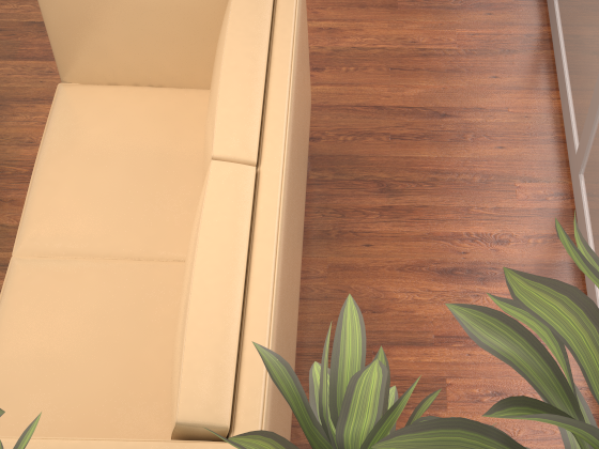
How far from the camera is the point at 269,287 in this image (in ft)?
7.66

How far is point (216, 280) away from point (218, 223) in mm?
178

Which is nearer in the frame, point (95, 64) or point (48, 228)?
point (48, 228)

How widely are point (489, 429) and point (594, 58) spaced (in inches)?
99.5

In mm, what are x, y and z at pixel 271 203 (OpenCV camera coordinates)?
(-73, -52, 2508)

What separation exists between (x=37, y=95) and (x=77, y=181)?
1034mm

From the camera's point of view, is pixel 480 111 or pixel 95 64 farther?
pixel 480 111

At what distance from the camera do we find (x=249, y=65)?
9.22 ft

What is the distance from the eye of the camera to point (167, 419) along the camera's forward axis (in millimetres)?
2552

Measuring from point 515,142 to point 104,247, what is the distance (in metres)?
1.68

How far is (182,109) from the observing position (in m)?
3.32

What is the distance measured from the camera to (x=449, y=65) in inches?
159

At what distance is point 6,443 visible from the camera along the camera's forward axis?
2.09 m

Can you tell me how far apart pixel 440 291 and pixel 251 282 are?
1.12 meters

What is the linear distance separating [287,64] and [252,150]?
37 cm

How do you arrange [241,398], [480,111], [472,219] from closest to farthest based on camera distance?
[241,398], [472,219], [480,111]

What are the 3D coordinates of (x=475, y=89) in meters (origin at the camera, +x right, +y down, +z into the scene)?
(0.72, -0.55, 3.93)

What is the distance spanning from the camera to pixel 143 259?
9.62 ft

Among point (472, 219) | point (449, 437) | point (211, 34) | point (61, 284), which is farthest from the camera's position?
point (472, 219)

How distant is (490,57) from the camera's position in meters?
4.05

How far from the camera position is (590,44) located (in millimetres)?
3380

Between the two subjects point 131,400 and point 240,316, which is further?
point 131,400

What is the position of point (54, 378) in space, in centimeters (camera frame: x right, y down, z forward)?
(-68, 43, 262)
